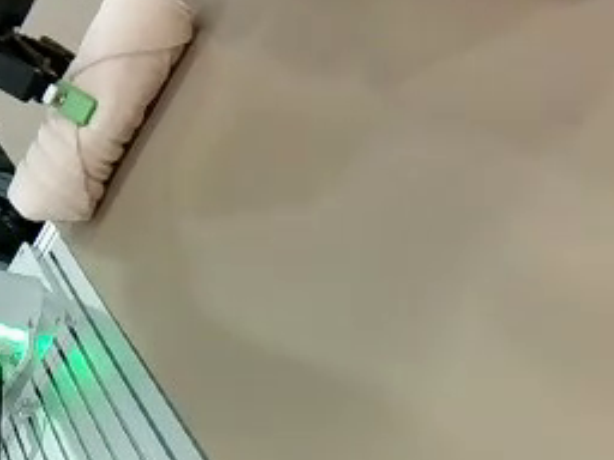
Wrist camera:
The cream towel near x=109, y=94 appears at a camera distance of 69.0 cm.
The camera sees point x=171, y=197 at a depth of 64.0 cm.
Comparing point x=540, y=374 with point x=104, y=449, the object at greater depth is point x=104, y=449.
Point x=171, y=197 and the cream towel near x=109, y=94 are 11.6 cm apart.
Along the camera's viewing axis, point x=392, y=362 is 41.6 cm out.
